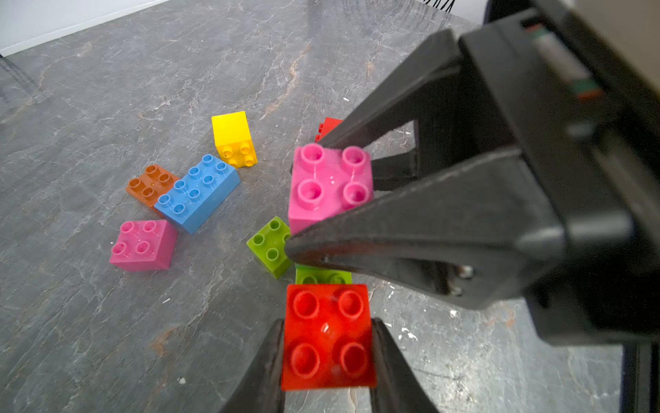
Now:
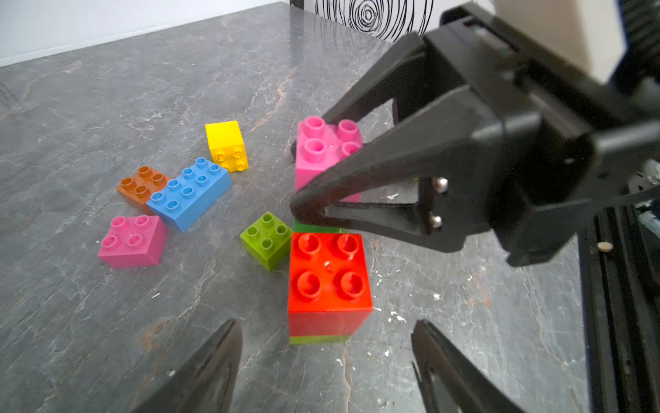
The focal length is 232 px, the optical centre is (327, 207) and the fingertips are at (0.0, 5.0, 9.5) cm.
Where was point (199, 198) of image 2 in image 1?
[206, 200]
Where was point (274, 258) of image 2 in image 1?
[280, 268]
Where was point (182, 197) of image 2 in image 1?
[188, 200]
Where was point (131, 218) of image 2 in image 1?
[140, 223]
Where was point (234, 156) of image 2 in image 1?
[242, 152]
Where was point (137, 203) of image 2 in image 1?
[146, 205]
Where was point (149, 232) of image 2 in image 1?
[157, 238]
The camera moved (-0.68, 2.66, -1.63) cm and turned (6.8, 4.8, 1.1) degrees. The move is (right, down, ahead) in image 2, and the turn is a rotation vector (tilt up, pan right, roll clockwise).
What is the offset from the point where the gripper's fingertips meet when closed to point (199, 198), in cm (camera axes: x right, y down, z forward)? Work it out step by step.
In image 1: (206, 200)
Lens distortion: small
With the camera's turn undone = (206, 200) rotated by (-6.8, -4.8, -1.1) degrees = (180, 231)
Disparity in y = 231 − 198 = 33 px
Pixels from centre = 231 − 207 = 24 px
Depth = (focal length × move down − pixels from centre × move ahead) ÷ disparity = (232 × 2.66 − 24 × (-1.63)) ÷ 33 = (617.12 − (-39.12)) ÷ 33 = 656.24 ÷ 33 = 19.9 cm
Right of the camera = (x − centre x) × depth ÷ focal length = (199 − 327) × 19.9 ÷ 232 = -11.0 cm
Down from the camera = (y − centre y) × depth ÷ focal length = (198 − 207) × 19.9 ÷ 232 = -0.8 cm
From the fingertips = (right, down, depth) − fingertips = (-11.0, -0.8, 19.9) − (0.0, 5.0, 9.5) = (-11.0, -5.8, 10.4) cm
Would the fingertips close on that exact spot? no
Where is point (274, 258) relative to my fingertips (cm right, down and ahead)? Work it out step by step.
In image 1: (280, 268)
Lens distortion: small
With the camera's turn undone = (280, 268) rotated by (-6.8, -4.8, -1.1) degrees = (259, 301)
Disparity in y = 301 − 258 = 43 px
Pixels from centre = 301 − 207 = 94 px
Depth = (focal length × move down − pixels from centre × move ahead) ÷ disparity = (232 × 2.66 − 94 × (-1.63)) ÷ 43 = (617.12 − (-153.22)) ÷ 43 = 770.34 ÷ 43 = 17.9 cm
Right of the camera ≈ -4.1 cm
Down from the camera ≈ 3.7 cm
From the fingertips = (right, down, depth) − fingertips = (-4.1, 3.7, 17.9) − (0.0, 5.0, 9.5) = (-4.1, -1.3, 8.4) cm
Would the fingertips close on that exact spot? no
